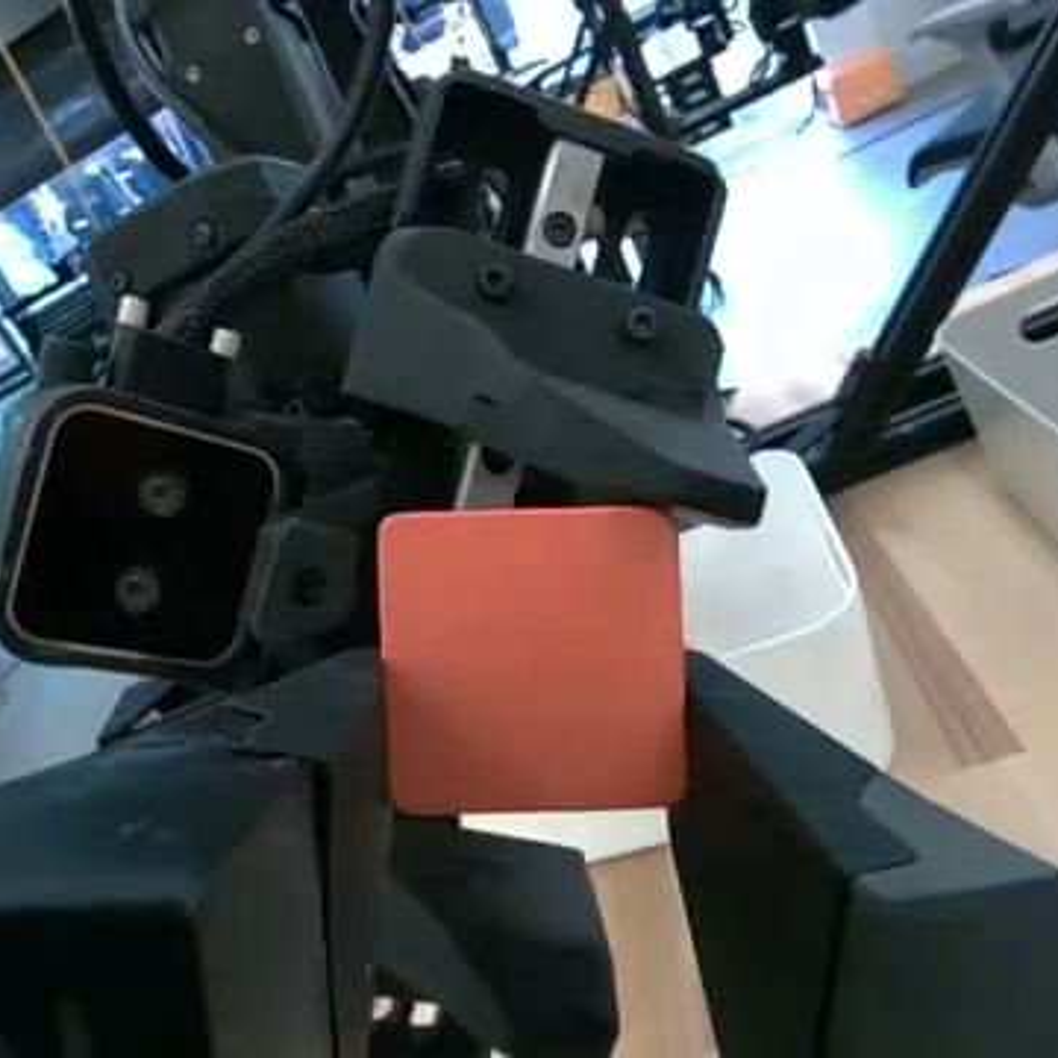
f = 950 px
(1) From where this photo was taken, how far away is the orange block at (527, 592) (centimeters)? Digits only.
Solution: 9.5
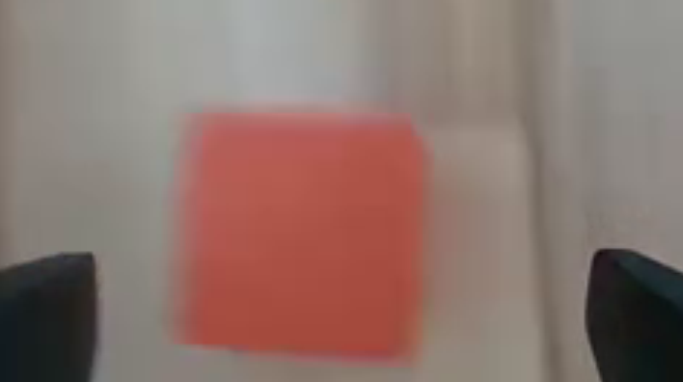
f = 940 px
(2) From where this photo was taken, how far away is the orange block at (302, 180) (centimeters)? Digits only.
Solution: 11.4
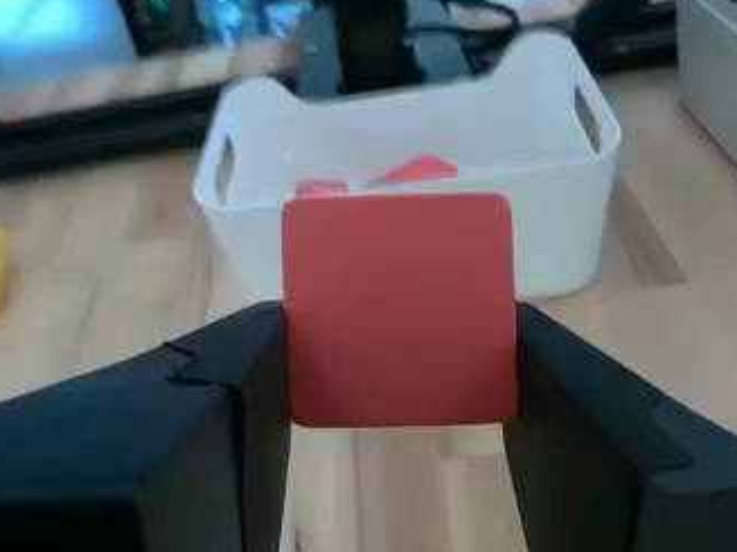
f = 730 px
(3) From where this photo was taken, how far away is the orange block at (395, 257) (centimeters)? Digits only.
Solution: 9.3
